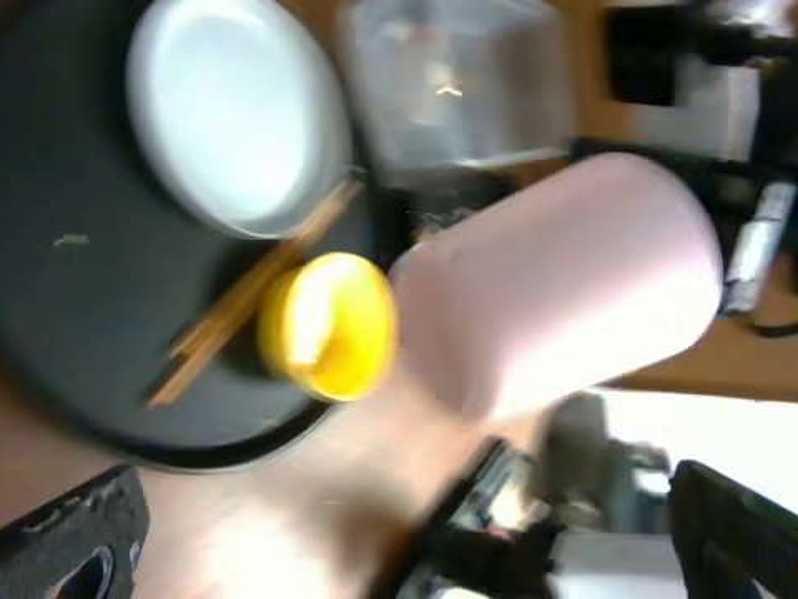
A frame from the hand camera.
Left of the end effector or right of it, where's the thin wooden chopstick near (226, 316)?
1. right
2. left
2
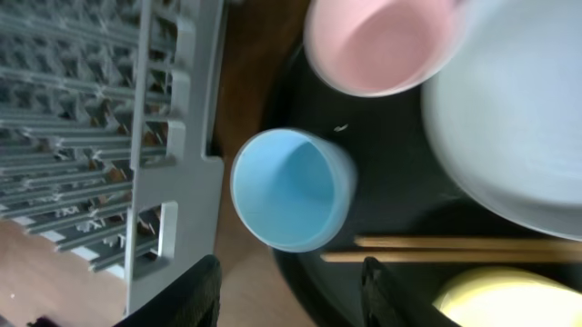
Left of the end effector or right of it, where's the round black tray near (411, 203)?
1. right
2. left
1
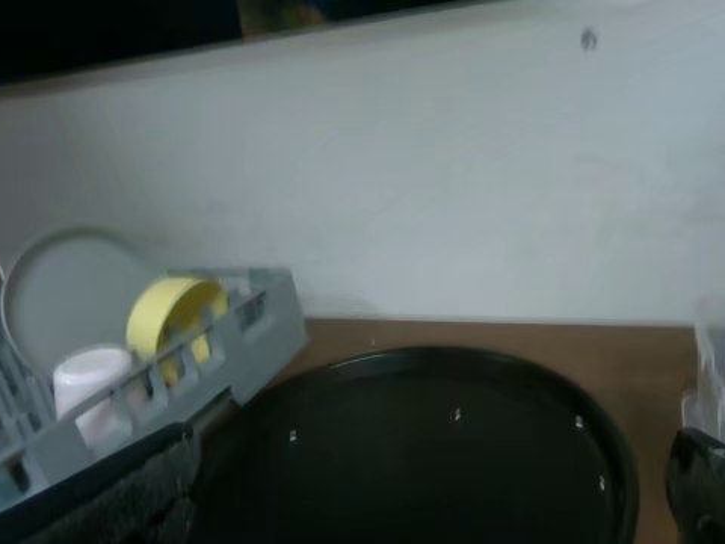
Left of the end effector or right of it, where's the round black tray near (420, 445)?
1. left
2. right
1
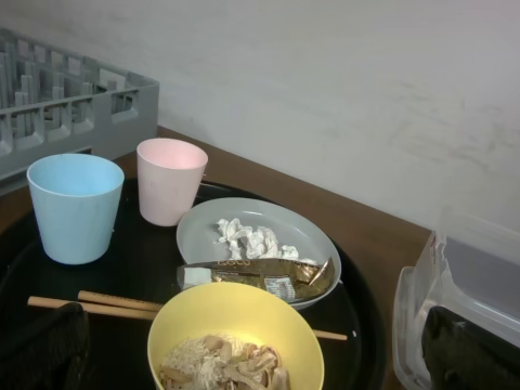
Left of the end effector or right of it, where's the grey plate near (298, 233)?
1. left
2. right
2
